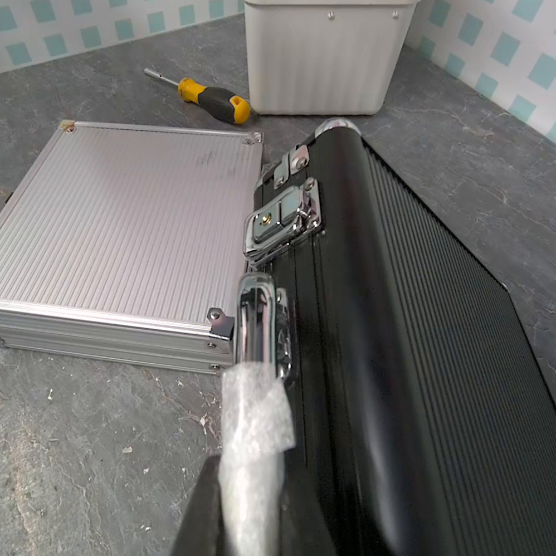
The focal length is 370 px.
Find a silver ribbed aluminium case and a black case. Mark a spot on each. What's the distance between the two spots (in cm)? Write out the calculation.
Silver ribbed aluminium case: at (101, 268), depth ≈ 27.4 cm
Black case: at (435, 454), depth ≈ 10.3 cm
Offset in the image plane ≈ 16.5 cm
Depth offset = 27.4 - 10.3 = 17.1 cm
Straight-line distance = √(offset in the image plane² + depth offset²) = √(16.5² + 17.1²) = 23.8 cm
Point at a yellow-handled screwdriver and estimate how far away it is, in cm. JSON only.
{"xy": [216, 98], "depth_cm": 45.7}
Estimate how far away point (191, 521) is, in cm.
7.0
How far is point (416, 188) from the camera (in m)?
0.403
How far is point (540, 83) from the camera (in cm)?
47.0
